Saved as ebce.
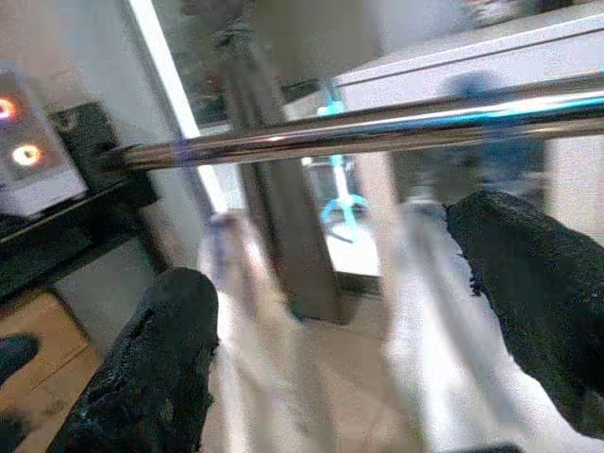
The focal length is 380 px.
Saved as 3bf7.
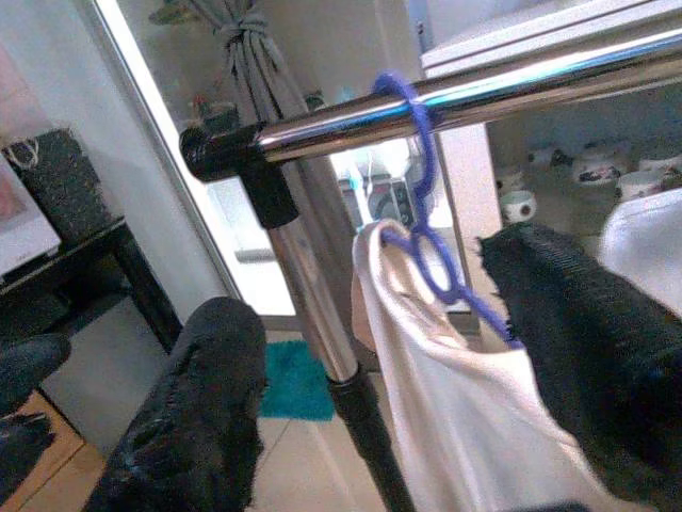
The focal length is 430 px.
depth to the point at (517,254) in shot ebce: 3.0 in
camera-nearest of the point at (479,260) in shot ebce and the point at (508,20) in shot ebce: the point at (479,260) in shot ebce
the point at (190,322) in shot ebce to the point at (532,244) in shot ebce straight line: 2.8 in
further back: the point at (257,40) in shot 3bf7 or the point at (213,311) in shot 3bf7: the point at (257,40) in shot 3bf7
